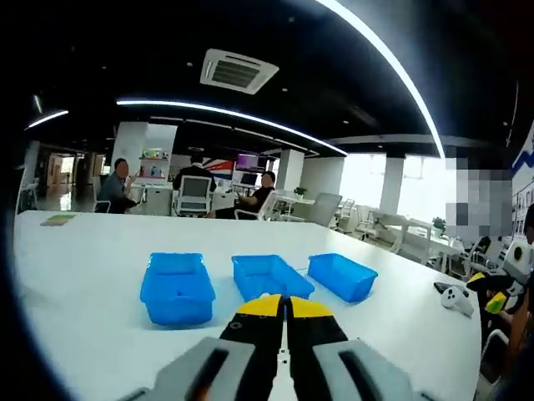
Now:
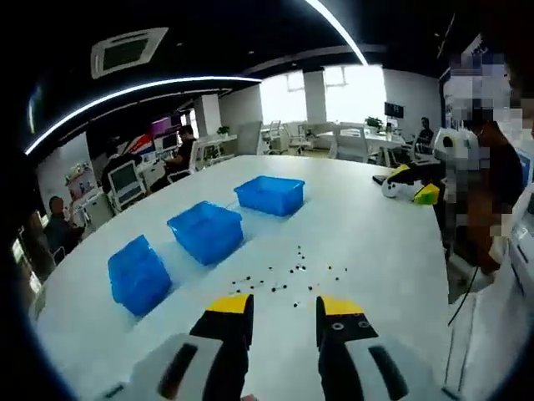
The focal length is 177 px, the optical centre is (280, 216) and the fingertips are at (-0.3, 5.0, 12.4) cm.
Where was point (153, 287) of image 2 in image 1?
[189, 310]
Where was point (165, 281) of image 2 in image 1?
[207, 313]
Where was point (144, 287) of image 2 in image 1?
[180, 305]
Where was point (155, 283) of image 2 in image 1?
[195, 310]
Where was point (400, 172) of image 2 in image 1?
[477, 280]
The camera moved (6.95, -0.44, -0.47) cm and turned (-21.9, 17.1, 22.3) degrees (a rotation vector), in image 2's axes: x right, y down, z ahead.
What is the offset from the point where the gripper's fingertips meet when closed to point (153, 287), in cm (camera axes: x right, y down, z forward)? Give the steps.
Same point in image 1: (189, 310)
Lens distortion: too large to triangulate
Depth by eye ≈ 23.1 cm
Right of the camera ≈ -22.4 cm
Down from the camera ≈ 12.4 cm
From the fingertips = (right, down, depth) − fingertips = (-22.4, 12.4, 23.1) − (-0.3, 5.0, 12.4) = (-22.1, 7.4, 10.7) cm
Between the fingers? no
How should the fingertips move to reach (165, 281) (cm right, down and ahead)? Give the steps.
Same point in image 1: (207, 313)
Lens distortion: too large to triangulate
Depth by eye ≈ 25.4 cm
Right of the camera ≈ -20.8 cm
Down from the camera ≈ 11.6 cm
From the fingertips = (right, down, depth) − fingertips = (-20.8, 11.6, 25.4) − (-0.3, 5.0, 12.4) = (-20.5, 6.6, 13.0) cm
Between the fingers? no
